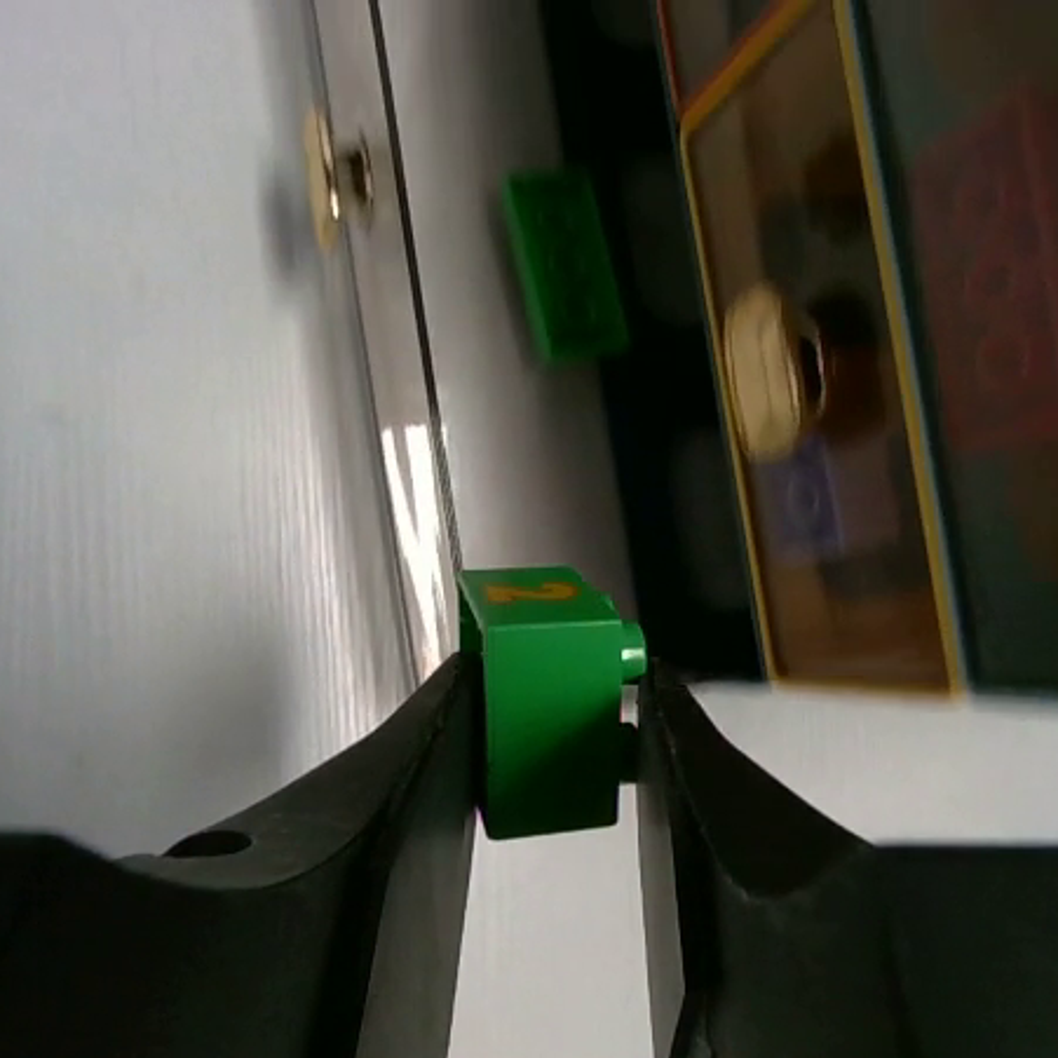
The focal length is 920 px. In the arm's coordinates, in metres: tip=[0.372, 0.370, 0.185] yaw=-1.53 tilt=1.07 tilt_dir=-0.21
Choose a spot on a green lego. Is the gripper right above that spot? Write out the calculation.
Green lego: at (550, 639)
Where the gripper would land: (562, 678)
Gap right in the picture ≈ -0.011 m
Gap up in the picture ≈ 0.004 m
Picture right, in the arm's axes = (cos(yaw), sin(yaw)) = (cos(-1.53), sin(-1.53)) = (0.041, -0.999)
Picture up, in the arm's axes = (-sin(yaw), cos(yaw)) = (0.999, 0.041)
Move = gap right × picture right + gap up × picture up = -0.011 × (0.041, -0.999) + 0.004 × (0.999, 0.041) = (0.004, 0.011) m
Target = tip + move = (0.372, 0.370) + (0.004, 0.011) = (0.376, 0.381) m
Distance to move = √(0.004² + 0.011²) = 0.012 m
Lined up (within 0.02 m)? 0.012 < 0.02, so yes
